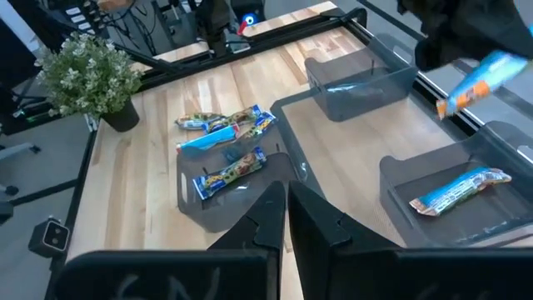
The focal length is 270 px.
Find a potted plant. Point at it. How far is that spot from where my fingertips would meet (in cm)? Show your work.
Where the fingertips would meet: pixel (291, 193), depth ~ 10.9 cm
Potted plant: pixel (87, 77), depth ~ 51.0 cm
Ahead = object depth - fingertip depth = 51.0 - 10.9 = 40.1 cm
Right of the fingertips ~ -34.6 cm
Down from the fingertips ~ -15.0 cm
Straight-line distance = sqrt(ahead**2 + right**2 + down**2) = sqrt(40.1**2 + (-34.6)**2 + (-15.0)**2) = 55.0 cm
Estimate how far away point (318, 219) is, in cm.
7.3
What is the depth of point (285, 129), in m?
0.56
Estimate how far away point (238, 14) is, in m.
1.99
